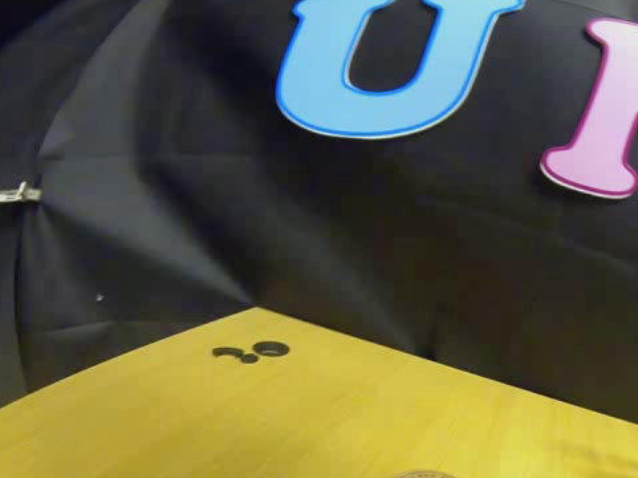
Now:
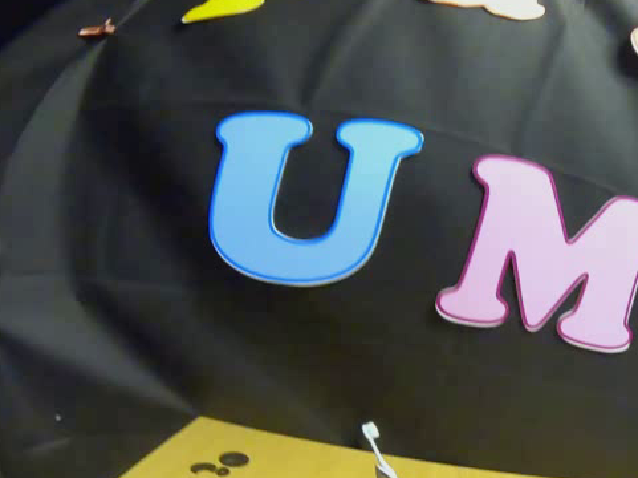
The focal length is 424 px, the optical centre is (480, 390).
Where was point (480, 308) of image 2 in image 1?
[601, 174]
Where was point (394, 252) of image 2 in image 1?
[490, 112]
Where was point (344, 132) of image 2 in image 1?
out of view
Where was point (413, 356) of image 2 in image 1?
[507, 231]
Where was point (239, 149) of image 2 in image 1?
[315, 18]
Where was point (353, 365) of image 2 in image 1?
[433, 245]
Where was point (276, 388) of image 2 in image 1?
[339, 272]
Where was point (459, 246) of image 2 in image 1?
[573, 104]
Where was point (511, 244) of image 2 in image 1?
out of view
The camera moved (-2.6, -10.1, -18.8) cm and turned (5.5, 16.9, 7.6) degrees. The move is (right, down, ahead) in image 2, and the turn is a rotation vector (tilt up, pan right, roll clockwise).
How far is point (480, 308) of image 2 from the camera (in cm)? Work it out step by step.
In image 1: (601, 174)
Lens distortion: too large to triangulate
Depth by eye: about 67.9 cm
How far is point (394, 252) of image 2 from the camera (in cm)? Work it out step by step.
In image 1: (490, 112)
Lens distortion: too large to triangulate
Depth by eye: about 62.1 cm
